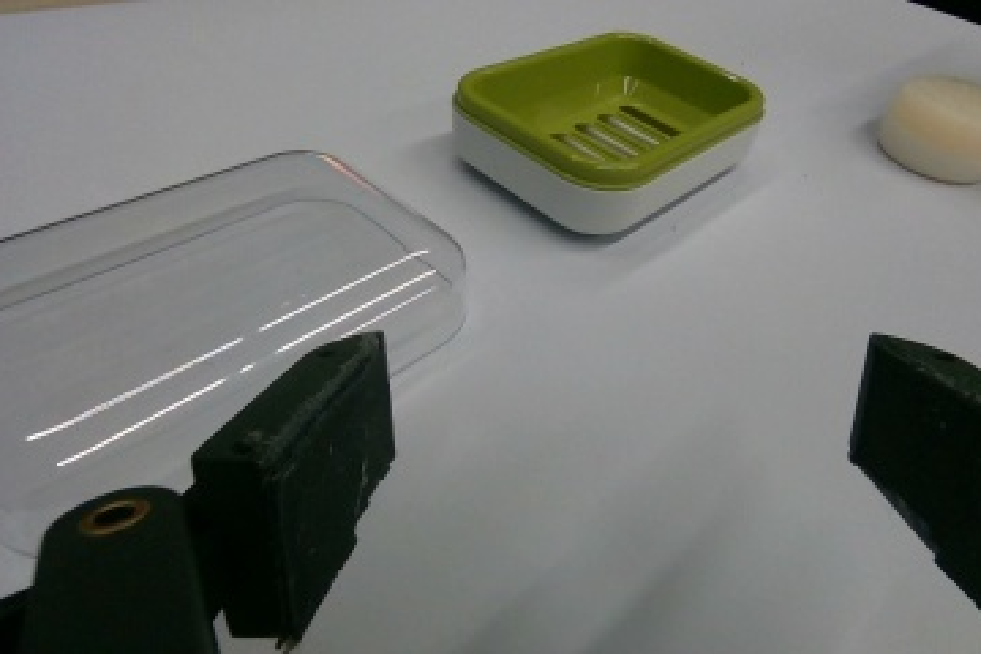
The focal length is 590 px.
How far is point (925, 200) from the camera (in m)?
0.309
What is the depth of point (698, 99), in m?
0.299
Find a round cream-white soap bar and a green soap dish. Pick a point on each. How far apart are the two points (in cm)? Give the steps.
Round cream-white soap bar: pixel (952, 123), depth: about 30.1 cm
Green soap dish: pixel (606, 121), depth: about 29.6 cm
Gap in the image plane: about 17.8 cm
Depth gap = 30.1 - 29.6 = 0.5 cm
Straight-line distance = sqrt(gap in the image plane^2 + depth gap^2) = sqrt(17.8^2 + 0.5^2) = 17.8 cm
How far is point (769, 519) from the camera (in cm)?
17.0
